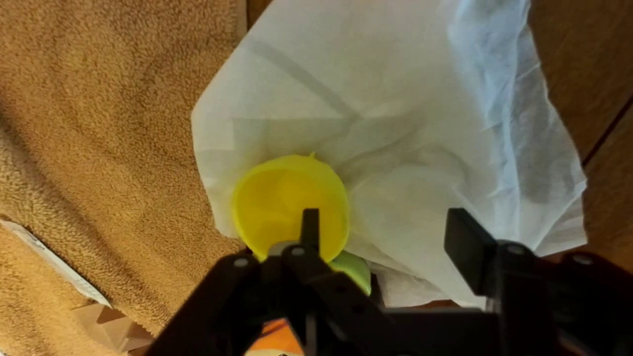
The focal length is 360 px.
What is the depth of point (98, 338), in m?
0.278
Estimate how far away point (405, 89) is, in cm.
16.1
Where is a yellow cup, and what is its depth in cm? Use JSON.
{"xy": [287, 193], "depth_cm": 17.7}
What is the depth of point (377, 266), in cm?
22.1
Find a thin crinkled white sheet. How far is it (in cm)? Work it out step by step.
Location: (395, 138)
Endpoints: (195, 153), (577, 153)
Apparent span = 577 - 195 = 382 px
Physical span ≈ 18.5 cm
Distance = focal length × physical span / apparent span = 360 × 18.5 / 382 = 17.4 cm
